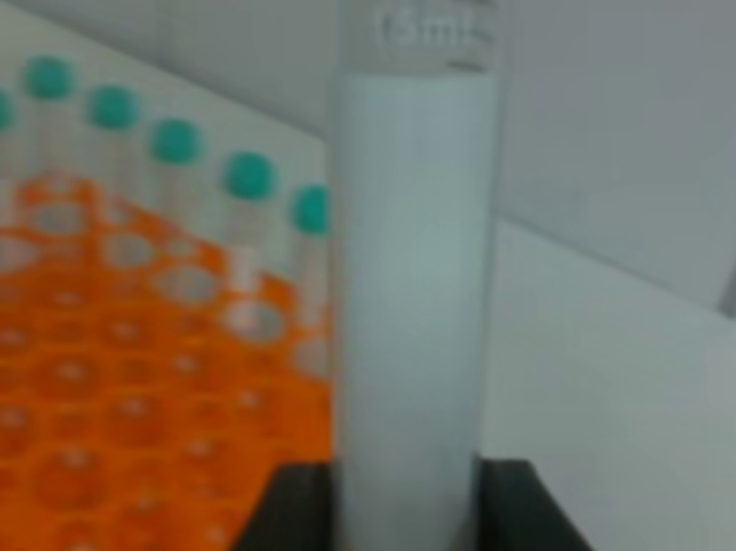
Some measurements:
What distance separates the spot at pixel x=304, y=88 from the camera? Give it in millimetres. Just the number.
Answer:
619
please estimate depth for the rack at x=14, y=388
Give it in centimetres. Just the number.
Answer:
39.5
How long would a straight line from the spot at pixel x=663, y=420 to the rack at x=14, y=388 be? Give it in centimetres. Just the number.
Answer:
28.1
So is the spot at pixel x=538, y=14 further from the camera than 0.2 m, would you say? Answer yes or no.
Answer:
Yes.
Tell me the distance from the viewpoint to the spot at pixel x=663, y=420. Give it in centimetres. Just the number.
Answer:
48.9
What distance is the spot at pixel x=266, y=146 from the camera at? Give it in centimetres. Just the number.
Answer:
59.6
